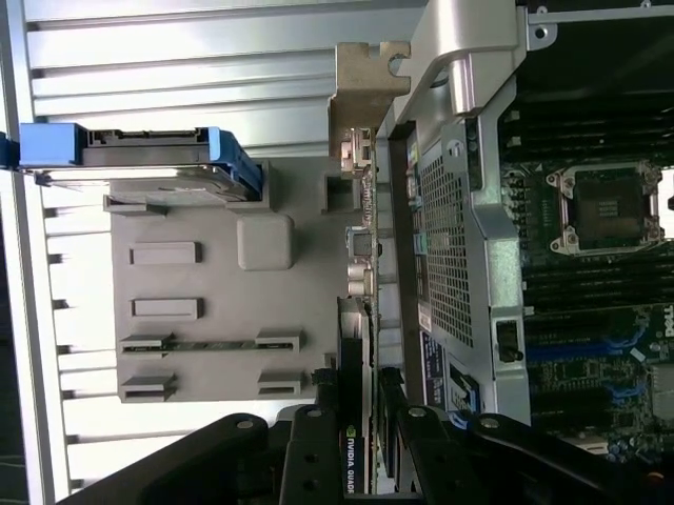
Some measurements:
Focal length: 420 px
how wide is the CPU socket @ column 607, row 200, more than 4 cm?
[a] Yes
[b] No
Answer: [a]
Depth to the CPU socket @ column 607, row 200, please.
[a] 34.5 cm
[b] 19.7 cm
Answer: [a]
